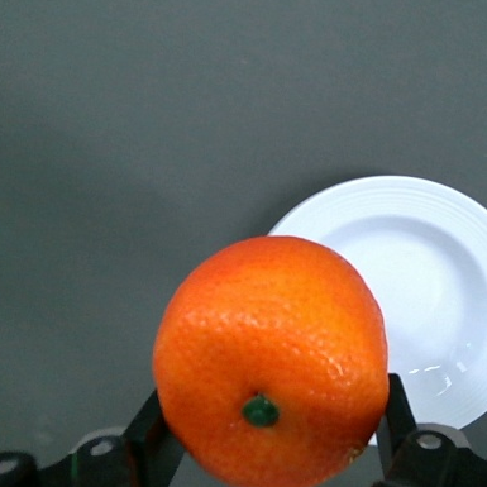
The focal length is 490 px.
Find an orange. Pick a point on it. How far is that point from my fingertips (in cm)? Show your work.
Where the fingertips would meet: pixel (282, 418), depth ~ 16.4 cm
Orange: pixel (272, 357), depth ~ 11.6 cm
Ahead = object depth - fingertip depth = 11.6 - 16.4 = -4.8 cm
Right of the fingertips ~ 0.1 cm
Down from the fingertips ~ -3.3 cm
Straight-line distance = sqrt(ahead**2 + right**2 + down**2) = sqrt((-4.8)**2 + 0.1**2 + (-3.3)**2) = 5.8 cm
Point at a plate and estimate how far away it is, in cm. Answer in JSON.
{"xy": [443, 268], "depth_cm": 38.0}
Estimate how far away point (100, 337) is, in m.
0.430
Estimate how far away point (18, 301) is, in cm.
43.0
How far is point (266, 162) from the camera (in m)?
0.386
